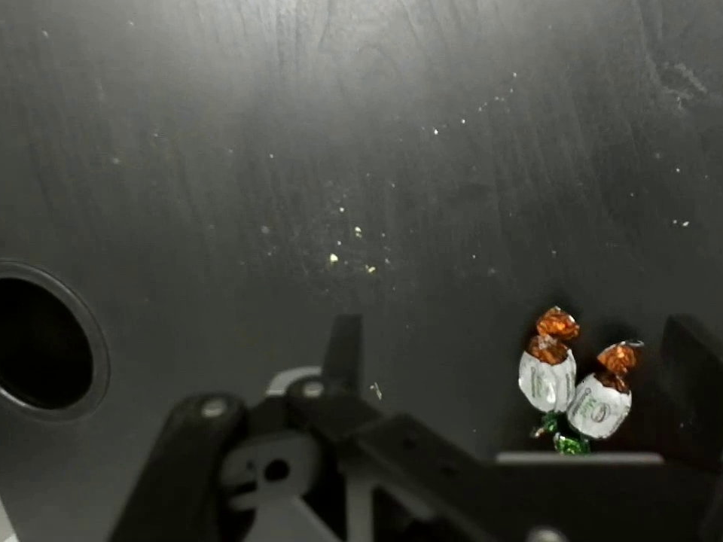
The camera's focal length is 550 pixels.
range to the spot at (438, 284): 8.6 in
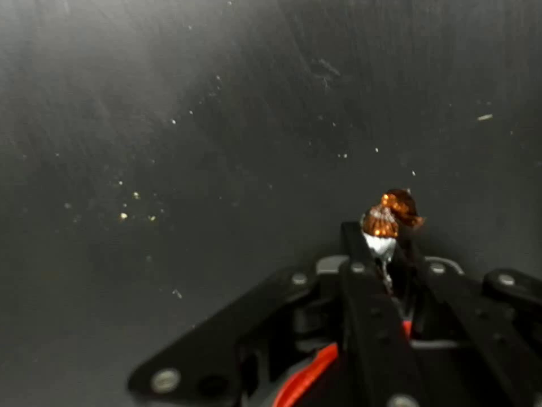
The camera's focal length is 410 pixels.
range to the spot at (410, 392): 2.8 in
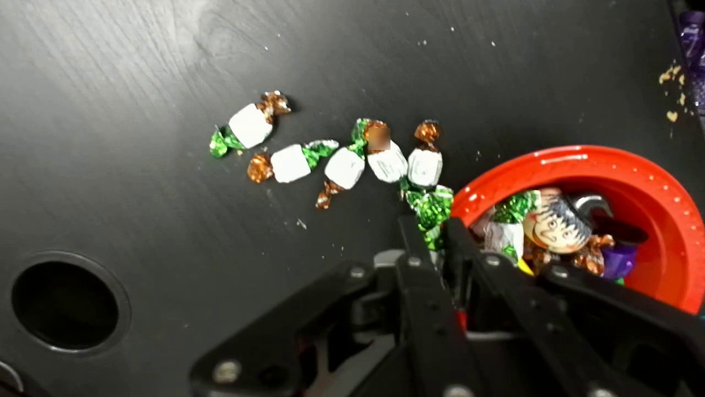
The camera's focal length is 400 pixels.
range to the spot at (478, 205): 8.4 in
